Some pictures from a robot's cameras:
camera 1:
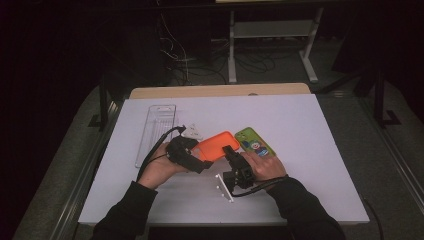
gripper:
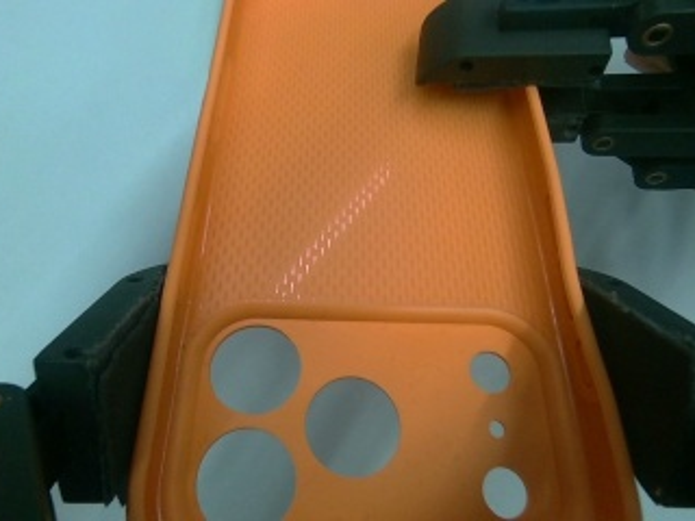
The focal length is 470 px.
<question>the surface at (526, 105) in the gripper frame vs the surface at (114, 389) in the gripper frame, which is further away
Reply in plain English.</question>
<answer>Of the surface at (526, 105) in the gripper frame and the surface at (114, 389) in the gripper frame, the more distant from the viewpoint is the surface at (526, 105) in the gripper frame.</answer>
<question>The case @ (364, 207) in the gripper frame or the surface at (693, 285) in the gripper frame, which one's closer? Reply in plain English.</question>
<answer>Depth-wise, of the surface at (693, 285) in the gripper frame and the case @ (364, 207) in the gripper frame, the nearer is the case @ (364, 207) in the gripper frame.</answer>
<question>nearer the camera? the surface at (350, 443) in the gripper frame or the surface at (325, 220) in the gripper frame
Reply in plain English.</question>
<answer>Between the surface at (350, 443) in the gripper frame and the surface at (325, 220) in the gripper frame, the one that comes first in depth is the surface at (325, 220) in the gripper frame.</answer>
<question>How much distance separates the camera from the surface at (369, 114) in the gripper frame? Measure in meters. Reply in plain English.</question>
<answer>Measured from the camera, the surface at (369, 114) in the gripper frame is 0.104 m away.</answer>
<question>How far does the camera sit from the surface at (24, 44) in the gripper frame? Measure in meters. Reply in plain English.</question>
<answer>The surface at (24, 44) in the gripper frame appears at a camera distance of 0.231 m.</answer>
